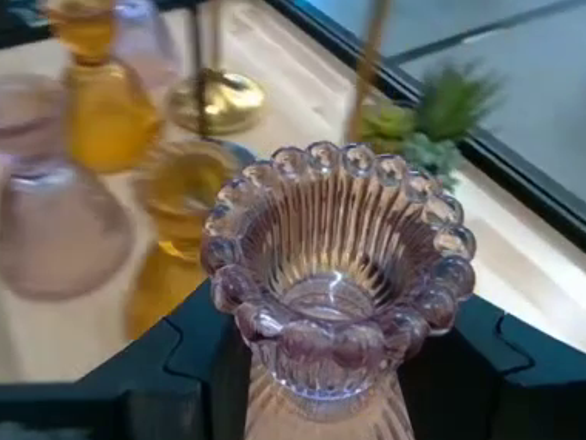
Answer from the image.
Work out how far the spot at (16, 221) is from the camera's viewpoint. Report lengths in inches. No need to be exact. Depth: 9 inches.
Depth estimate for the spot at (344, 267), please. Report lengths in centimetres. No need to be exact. Somewhere near 9 centimetres.
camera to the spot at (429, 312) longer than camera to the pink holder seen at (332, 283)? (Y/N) N.
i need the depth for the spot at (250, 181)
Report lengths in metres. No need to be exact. Looks like 0.08 metres.
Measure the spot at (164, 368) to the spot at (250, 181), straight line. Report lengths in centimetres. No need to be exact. Somewhere around 3 centimetres.
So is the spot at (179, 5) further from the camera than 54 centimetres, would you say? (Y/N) Y.
